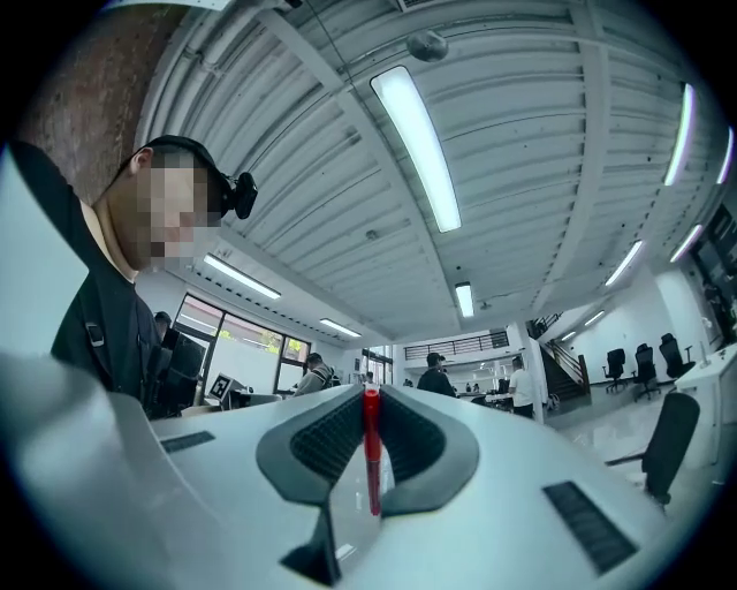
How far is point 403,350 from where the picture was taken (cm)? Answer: 620.8 cm, roughly.
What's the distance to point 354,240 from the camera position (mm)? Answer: It's about 1942 mm away.
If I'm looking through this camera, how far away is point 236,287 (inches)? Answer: That's 114.5 in.
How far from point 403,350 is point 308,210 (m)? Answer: It's about 5.743 m.
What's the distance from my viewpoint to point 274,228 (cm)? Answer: 177.3 cm from the camera.
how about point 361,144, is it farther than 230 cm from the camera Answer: No.
